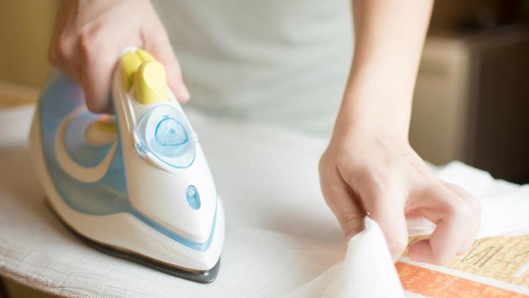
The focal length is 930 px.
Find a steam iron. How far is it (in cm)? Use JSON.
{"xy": [130, 171], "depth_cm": 81.8}
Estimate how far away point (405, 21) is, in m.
0.857
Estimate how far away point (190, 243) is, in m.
0.790
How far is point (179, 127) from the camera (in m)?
0.828
